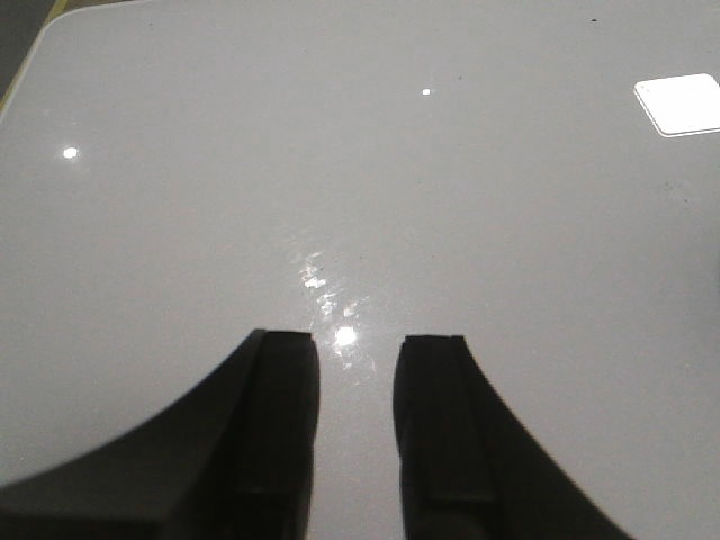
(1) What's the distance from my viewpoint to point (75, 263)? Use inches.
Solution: 17 inches.
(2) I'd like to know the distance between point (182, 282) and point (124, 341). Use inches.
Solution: 2 inches.
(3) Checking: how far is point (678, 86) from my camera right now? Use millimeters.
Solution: 497 millimeters.
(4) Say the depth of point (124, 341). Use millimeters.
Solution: 389 millimeters.
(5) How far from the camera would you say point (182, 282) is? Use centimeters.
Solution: 42 centimeters.
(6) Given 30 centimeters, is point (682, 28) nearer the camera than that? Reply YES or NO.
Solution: NO.
